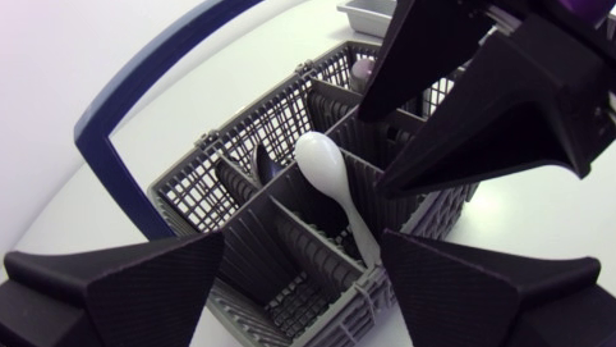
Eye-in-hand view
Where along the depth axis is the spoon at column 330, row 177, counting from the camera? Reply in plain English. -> 164 mm, roughly.
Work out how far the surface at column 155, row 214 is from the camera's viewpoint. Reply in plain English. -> I'd estimate 108 mm.
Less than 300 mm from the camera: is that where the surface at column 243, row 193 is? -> Yes.
